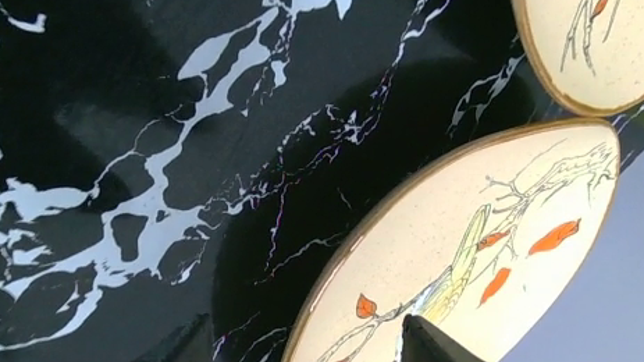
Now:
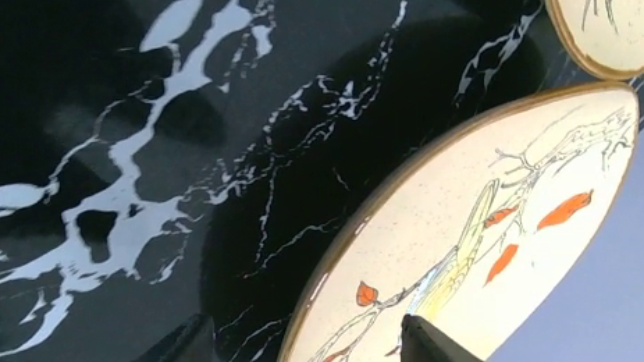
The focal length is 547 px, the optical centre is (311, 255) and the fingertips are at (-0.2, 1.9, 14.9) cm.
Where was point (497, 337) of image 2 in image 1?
[490, 356]
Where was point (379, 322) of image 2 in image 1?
[377, 334]
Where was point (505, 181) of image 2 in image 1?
[496, 207]
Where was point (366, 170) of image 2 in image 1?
[367, 191]
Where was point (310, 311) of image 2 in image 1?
[311, 318]
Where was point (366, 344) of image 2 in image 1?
[365, 356]
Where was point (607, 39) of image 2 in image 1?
[585, 80]
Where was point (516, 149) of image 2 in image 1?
[506, 177]
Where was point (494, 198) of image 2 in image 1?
[486, 222]
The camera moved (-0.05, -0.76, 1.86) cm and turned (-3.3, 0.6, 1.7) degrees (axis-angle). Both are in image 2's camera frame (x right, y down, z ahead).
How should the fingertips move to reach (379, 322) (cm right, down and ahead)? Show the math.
In image 1: (377, 334)
Lens distortion: small
With the camera's turn undone = (377, 334) rotated by (3.3, -0.6, -1.7) degrees = (373, 300)
Disparity in y = 300 − 322 = -22 px
Pixels from centre = 300 − 255 = 45 px
Depth = (focal length × move down − pixels from centre × move ahead) / disparity = (547 × (-0.76) − 45 × 1.86) / (-22) = (-415.72 − 83.7) / (-22) = -499.42 / (-22) = 22.7 cm
Right of the camera = (x − centre x) × depth / focal length = (379 − 311) × 22.7 / 547 = 2.8 cm
Down from the camera = (y − centre y) × depth / focal length = (322 − 255) × 22.7 / 547 = 2.8 cm
Offset = (right, down, depth) − fingertips = (2.8, 2.8, 22.7) − (-0.2, 1.9, 14.9) = (3.0, 0.9, 7.8) cm
Between the fingers? no
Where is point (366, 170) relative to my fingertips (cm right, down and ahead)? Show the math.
In image 1: (367, 191)
Lens distortion: small
With the camera's turn undone = (367, 191) rotated by (3.3, -0.6, -1.7) degrees = (359, 157)
Disparity in y = 157 − 170 = -13 px
Pixels from centre = 157 − 255 = -98 px
Depth = (focal length × move down − pixels from centre × move ahead) / disparity = (547 × (-0.76) − (-98) × 1.86) / (-13) = (-415.72 − (-182.28)) / (-13) = -233.44 / (-13) = 18.0 cm
Right of the camera = (x − centre x) × depth / focal length = (366 − 311) × 18.0 / 547 = 1.8 cm
Down from the camera = (y − centre y) × depth / focal length = (170 − 255) × 18.0 / 547 = -2.8 cm
Offset = (right, down, depth) − fingertips = (1.8, -2.8, 18.0) − (-0.2, 1.9, 14.9) = (2.0, -4.7, 3.1) cm
Between the fingers? no
